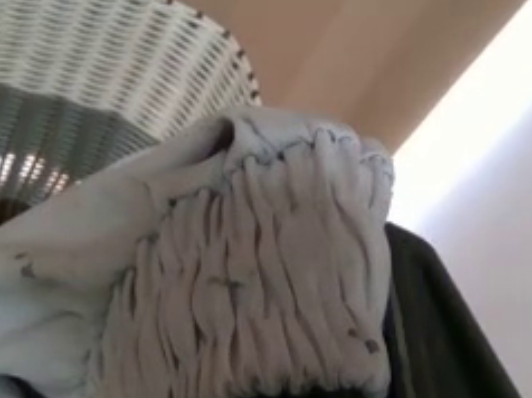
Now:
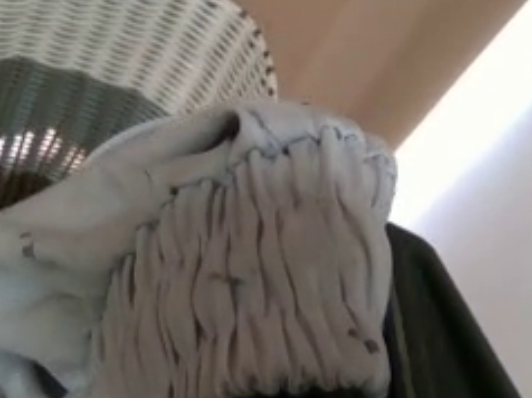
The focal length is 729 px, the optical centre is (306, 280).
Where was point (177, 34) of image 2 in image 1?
[158, 56]
